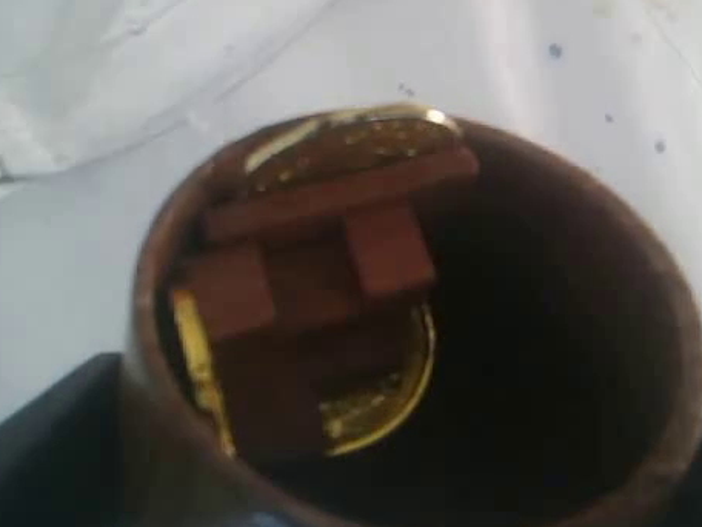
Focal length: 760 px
camera to point (13, 33) distance pls
I need it in meters. about 0.332 meters
What distance separates point (122, 3) from point (687, 151)? I need it in meters. about 0.437 meters
Work out how far point (122, 3) is from the camera's viewpoint. I need it in meters. about 0.356 meters
Give me the range from the camera to point (504, 46). I need it in meters. about 0.570 meters
